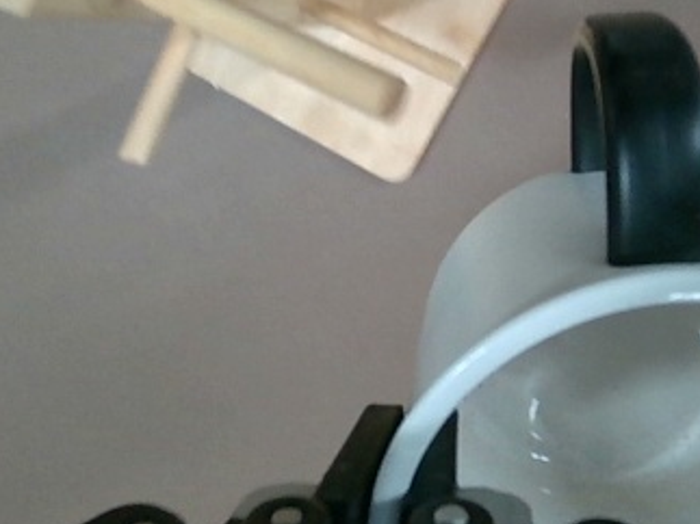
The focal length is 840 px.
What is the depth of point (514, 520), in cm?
12.7
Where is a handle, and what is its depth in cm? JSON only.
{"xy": [642, 122], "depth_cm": 12.3}
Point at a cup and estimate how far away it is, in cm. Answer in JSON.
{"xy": [646, 371], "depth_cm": 20.5}
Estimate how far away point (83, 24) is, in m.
0.52
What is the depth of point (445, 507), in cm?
12.1
